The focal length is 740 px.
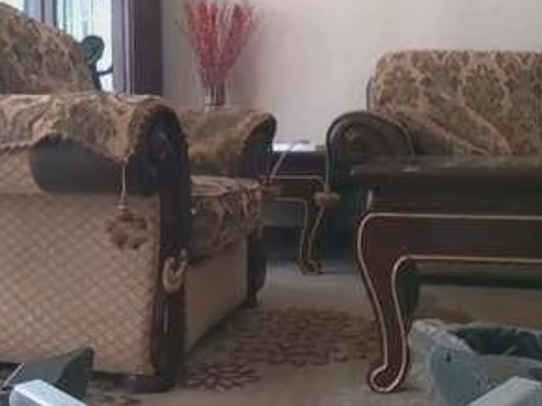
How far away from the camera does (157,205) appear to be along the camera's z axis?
1.593 m

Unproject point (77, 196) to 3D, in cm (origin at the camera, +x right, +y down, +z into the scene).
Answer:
(-43.0, -1.4, 160.4)

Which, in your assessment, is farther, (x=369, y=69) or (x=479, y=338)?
(x=369, y=69)

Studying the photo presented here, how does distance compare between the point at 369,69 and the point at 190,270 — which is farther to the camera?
the point at 369,69

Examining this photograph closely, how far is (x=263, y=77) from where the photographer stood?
12.216 ft

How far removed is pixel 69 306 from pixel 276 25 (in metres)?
2.417

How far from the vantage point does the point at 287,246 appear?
11.782 ft

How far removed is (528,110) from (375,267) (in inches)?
73.71

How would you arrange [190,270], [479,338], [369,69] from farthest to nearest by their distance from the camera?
1. [369,69]
2. [190,270]
3. [479,338]

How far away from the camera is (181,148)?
160.9 cm

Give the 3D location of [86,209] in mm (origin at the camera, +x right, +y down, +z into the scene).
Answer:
(-410, 15, 1606)

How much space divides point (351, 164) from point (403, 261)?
3.736ft

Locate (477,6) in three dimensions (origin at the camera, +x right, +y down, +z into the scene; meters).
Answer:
(0.962, -0.920, 3.489)

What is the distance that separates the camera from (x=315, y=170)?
2895 mm

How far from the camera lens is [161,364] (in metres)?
1.591

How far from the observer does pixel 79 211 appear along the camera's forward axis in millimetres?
1610

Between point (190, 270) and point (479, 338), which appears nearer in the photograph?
point (479, 338)

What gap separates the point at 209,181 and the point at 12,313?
0.612m

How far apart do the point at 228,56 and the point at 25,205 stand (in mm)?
2150

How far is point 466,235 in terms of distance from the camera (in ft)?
5.168

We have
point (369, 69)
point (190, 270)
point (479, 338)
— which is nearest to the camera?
point (479, 338)

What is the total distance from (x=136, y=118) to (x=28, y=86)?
739mm

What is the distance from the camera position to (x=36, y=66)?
2124mm
